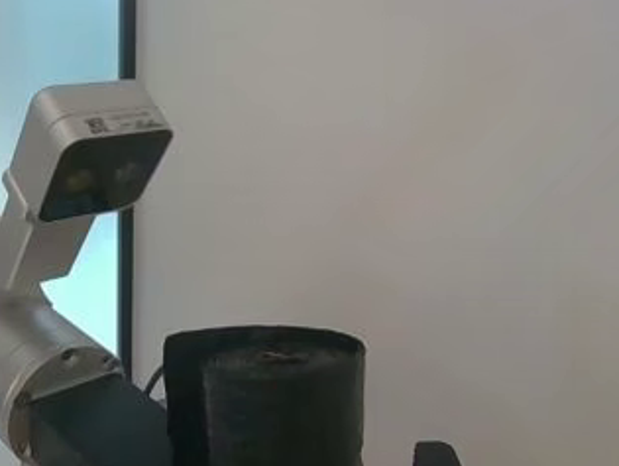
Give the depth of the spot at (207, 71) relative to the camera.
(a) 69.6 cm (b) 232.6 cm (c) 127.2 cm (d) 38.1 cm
a
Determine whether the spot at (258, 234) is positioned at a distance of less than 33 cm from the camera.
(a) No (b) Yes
a
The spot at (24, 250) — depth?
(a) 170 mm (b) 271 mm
b
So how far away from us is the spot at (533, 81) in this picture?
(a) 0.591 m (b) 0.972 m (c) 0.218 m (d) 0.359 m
d
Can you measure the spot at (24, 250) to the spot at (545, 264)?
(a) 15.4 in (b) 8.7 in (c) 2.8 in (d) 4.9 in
b
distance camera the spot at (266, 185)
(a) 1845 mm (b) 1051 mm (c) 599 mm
c
